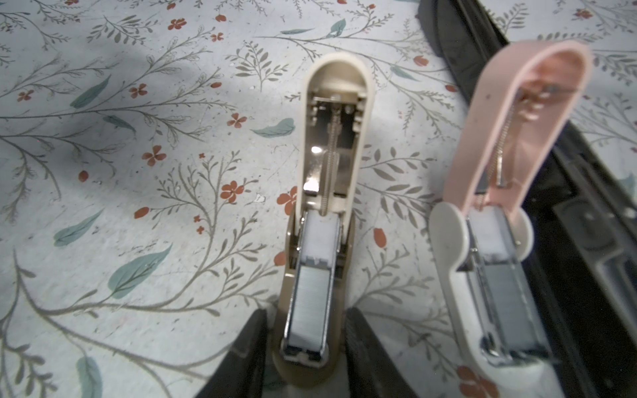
Is my hand nearer to the pink stapler at <534, 79> or to the cream stapler at <337, 94>? cream stapler
